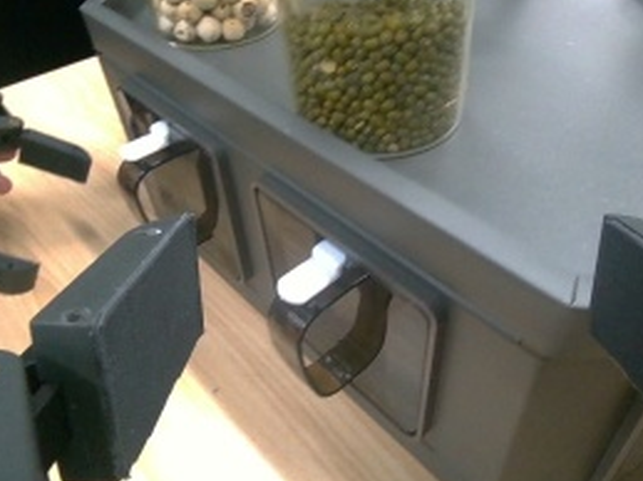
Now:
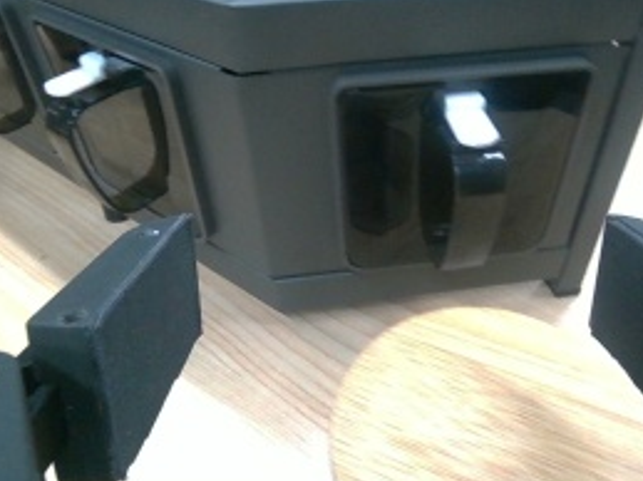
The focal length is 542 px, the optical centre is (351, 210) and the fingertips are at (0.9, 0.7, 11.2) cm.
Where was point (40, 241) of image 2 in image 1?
[214, 371]
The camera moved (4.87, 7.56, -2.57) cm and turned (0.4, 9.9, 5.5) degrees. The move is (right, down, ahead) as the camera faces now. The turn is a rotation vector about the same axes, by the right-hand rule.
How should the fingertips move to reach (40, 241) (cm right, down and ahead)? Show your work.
Match in image 1: (214, 371)
Lens distortion: small
Without the rotation = (214, 371) rotated by (-0.4, -9.9, -5.5) degrees = (126, 403)
Shift in y = 403 - 241 = 162 px
Pixels from centre = 403 - 210 = 193 px
Depth = (focal length · move down - pixels from centre · move ahead) / shift = (542 · 7.56 - 193 · (-2.57)) / 162 = (4097.52 - (-496.01)) / 162 = 4593.53 / 162 = 28.4 cm
Right of the camera = (x - centre x) · depth / focal length = (40 - 351) · 28.4 / 542 = -16.3 cm
Down from the camera = (y - centre y) · depth / focal length = (241 - 210) · 28.4 / 542 = 1.6 cm
From the fingertips = (right, down, depth) - fingertips = (-16.3, 1.6, 28.4) - (0.9, 0.7, 11.2) = (-17.2, 0.9, 17.2) cm
Between the fingers? no
